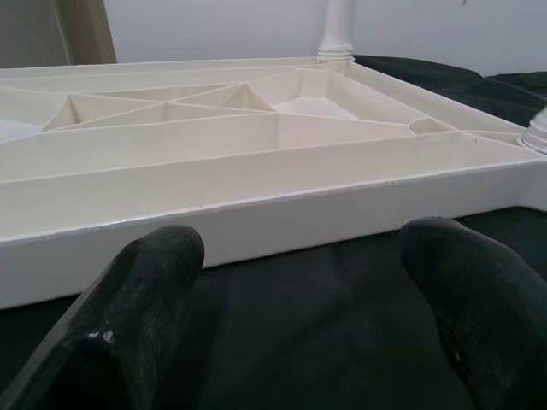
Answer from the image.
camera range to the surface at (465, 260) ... 7.4 centimetres.
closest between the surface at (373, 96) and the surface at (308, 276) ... The surface at (308, 276).
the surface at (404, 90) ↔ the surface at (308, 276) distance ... 24.2 centimetres.
